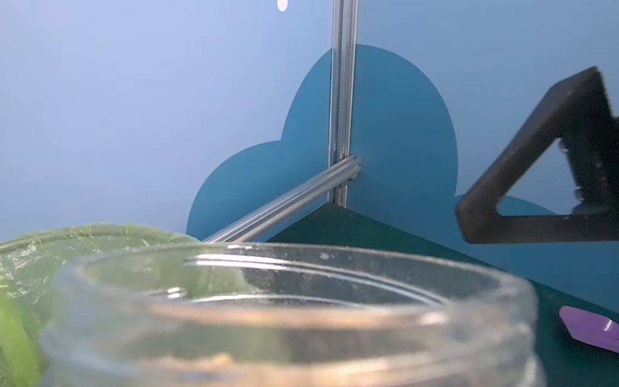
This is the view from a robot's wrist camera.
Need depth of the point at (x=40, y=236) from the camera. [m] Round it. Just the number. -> 0.25
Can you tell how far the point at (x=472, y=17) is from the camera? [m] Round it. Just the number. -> 0.63
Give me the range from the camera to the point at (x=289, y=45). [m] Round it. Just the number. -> 0.65
